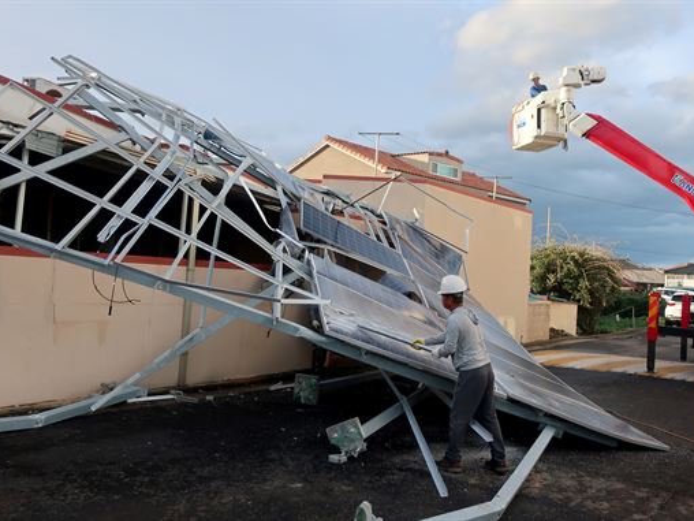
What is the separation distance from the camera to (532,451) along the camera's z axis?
5.53m

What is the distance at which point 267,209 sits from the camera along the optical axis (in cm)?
1101

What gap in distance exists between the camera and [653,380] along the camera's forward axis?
35.7 ft

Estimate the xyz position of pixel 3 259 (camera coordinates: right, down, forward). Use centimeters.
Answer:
(-357, -1, 665)

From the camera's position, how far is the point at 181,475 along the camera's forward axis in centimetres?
515

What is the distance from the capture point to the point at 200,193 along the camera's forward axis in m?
5.77

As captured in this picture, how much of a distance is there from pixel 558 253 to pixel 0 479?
803 inches

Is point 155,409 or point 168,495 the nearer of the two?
point 168,495

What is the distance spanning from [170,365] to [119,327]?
36.1 inches

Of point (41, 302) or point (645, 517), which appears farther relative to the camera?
point (41, 302)

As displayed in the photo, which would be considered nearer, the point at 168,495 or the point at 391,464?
the point at 168,495

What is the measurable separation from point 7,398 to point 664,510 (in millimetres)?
6387

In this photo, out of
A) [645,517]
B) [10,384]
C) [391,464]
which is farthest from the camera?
[10,384]

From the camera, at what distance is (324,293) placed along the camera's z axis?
5590 mm

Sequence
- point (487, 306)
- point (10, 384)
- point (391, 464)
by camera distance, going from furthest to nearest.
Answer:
1. point (487, 306)
2. point (10, 384)
3. point (391, 464)

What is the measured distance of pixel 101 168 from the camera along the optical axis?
8293mm

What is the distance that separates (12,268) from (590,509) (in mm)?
6067

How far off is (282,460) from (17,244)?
284 cm

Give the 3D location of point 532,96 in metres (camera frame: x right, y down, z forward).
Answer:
(2.95, -2.61, 9.70)

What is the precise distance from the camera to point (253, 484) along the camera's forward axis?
5.01m

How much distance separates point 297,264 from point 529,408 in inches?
105

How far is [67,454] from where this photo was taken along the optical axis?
5.50 m

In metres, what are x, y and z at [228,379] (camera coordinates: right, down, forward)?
(-1.71, 1.72, 9.07)
